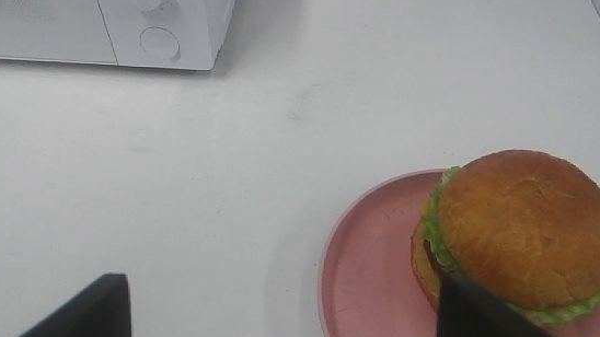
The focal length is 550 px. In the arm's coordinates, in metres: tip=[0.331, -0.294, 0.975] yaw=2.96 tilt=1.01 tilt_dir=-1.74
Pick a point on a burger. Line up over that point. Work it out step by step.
Burger: pixel (521, 224)
Spot straight below the gripper: below the picture
Offset right in the picture ≈ 0.134 m
Offset up in the picture ≈ 0.111 m
Picture right, in the arm's axes = (cos(yaw), sin(yaw)) = (cos(2.96), sin(2.96)) = (-0.984, 0.181)
Picture up, in the arm's axes = (-sin(yaw), cos(yaw)) = (-0.181, -0.984)
Move = offset right × picture right + offset up × picture up = 0.134 × (-0.984, 0.181) + 0.111 × (-0.181, -0.984) = (-0.152, -0.085) m
New position = tip + move = (0.331, -0.294) + (-0.152, -0.085) = (0.179, -0.379) m
Length of the move = √((-0.152)² + (-0.085)²) = 0.174 m
Lined up before moving (within 0.02 m)? 0.174 ≥ 0.02, so no
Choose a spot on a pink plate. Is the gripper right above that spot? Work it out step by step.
Pink plate: pixel (362, 290)
Spot straight below the gripper: below the picture
Offset right in the picture ≈ 0.056 m
Offset up in the picture ≈ 0.114 m
Picture right, in the arm's axes = (cos(yaw), sin(yaw)) = (cos(2.96), sin(2.96)) = (-0.984, 0.181)
Picture up, in the arm's axes = (-sin(yaw), cos(yaw)) = (-0.181, -0.984)
Move = offset right × picture right + offset up × picture up = 0.056 × (-0.984, 0.181) + 0.114 × (-0.181, -0.984) = (-0.076, -0.102) m
New position = tip + move = (0.331, -0.294) + (-0.076, -0.102) = (0.255, -0.396) m
Length of the move = √((-0.076)² + (-0.102)²) = 0.127 m
Lined up (within 0.02 m)? 0.127 ≥ 0.02, so no
